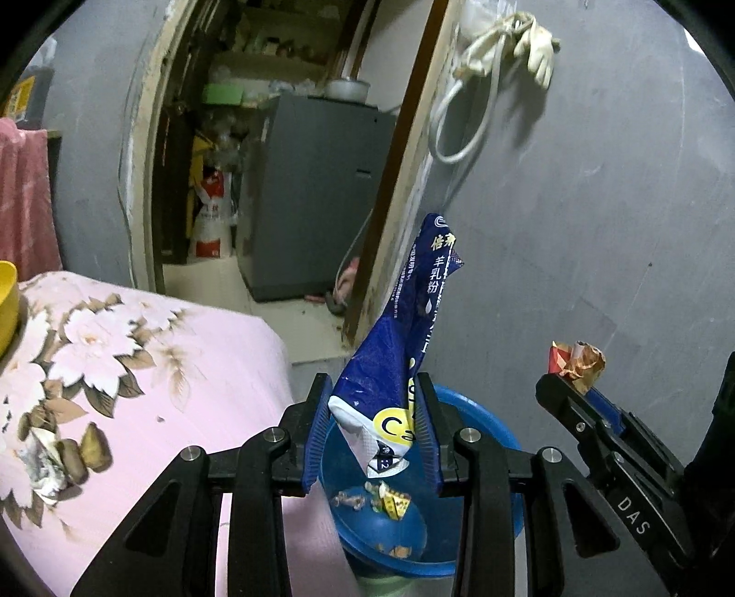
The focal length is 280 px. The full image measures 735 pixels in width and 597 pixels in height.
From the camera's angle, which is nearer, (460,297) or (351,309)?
(460,297)

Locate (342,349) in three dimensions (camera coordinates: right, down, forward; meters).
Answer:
(-0.100, 0.146, 1.025)

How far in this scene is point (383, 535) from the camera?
0.38 m

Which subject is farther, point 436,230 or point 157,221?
point 157,221

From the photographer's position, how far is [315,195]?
977 millimetres

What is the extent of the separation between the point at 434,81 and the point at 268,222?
2.395 feet

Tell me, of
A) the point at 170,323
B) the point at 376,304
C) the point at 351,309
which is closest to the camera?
the point at 170,323

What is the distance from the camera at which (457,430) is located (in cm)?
8.0

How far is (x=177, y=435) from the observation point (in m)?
0.15

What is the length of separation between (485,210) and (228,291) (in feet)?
3.50

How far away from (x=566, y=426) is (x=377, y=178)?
112.3cm

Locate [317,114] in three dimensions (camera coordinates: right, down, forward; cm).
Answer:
(-17.8, -67.2, 79.3)

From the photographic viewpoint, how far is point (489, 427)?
0.34 meters

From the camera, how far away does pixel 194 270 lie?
47.98 inches

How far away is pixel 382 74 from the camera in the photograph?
1.03 m

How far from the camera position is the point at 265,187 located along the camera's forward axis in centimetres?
86.3

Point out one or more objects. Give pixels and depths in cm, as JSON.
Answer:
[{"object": "blue sachet", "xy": [399, 331], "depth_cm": 12.9}]

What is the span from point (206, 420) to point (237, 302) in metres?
1.04
